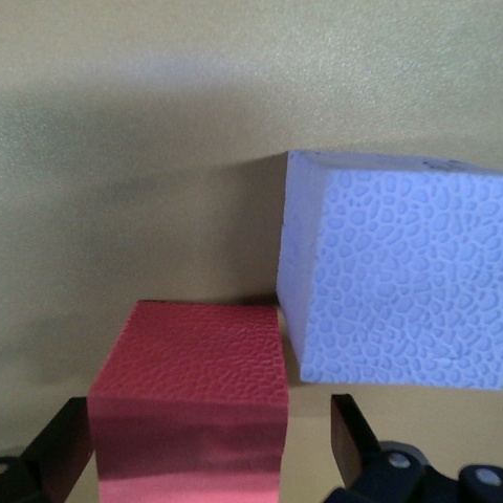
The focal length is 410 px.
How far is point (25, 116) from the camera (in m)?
0.147
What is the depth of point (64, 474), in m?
0.124
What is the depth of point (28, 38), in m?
0.139
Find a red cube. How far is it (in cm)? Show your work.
Location: (190, 398)
Edge pixels: (88, 401), (288, 401)
Span in pixels = 288 - 88 = 200 px
Real span ≈ 5.7 cm
Distance = focal length × real span / span in pixels = 410 × 5.7 / 200 = 11.7 cm
